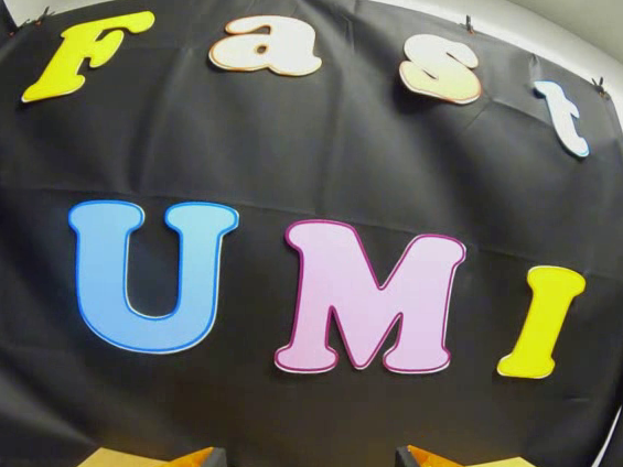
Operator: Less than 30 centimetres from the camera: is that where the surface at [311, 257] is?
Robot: no
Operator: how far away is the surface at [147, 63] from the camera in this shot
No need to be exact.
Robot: 66 centimetres
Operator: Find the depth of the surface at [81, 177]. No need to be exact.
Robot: 59 centimetres
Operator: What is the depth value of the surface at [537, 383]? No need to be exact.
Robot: 65 centimetres
